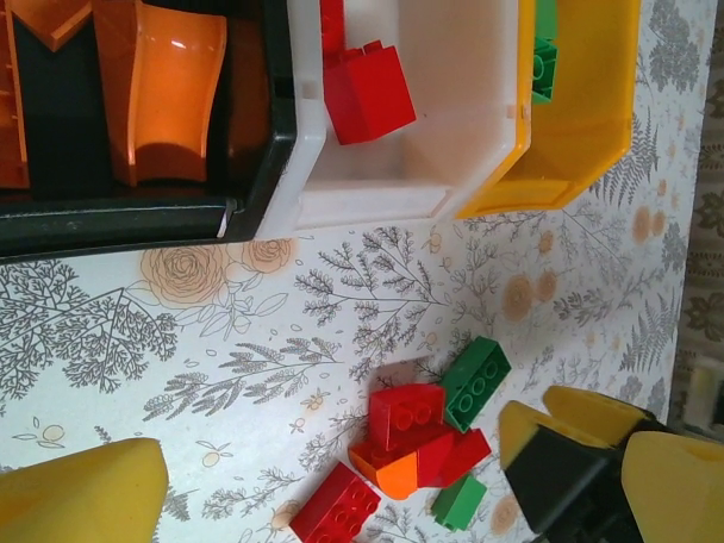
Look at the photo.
Input: lateral/vertical alignment correction for the orange curved lego @ column 160, row 54
Use metres. No need to be exact.
Output: 0.08 to the left, 0.07 up
Input: What is the up/down distance the TCP must travel in the tool frame to align with the yellow bin @ column 584, row 130? Use metres. No need to be exact.
Output: 0.03 up
Input: Up or down, and how much, to bring the fingers in line with the red lego @ column 335, row 512 in the wrist camera picture? Use metres. No need to be exact.
Output: 0.17 down
Input: How far must the arm move sideways so the gripper is aligned with the red lego @ column 335, row 512? Use metres. No need to be exact.
Output: 0.03 to the left
Input: Where does the yellow bin @ column 584, row 130 sit laterally compared with the fingertips? Use metres. No need to be exact.
Output: 0.13 to the right
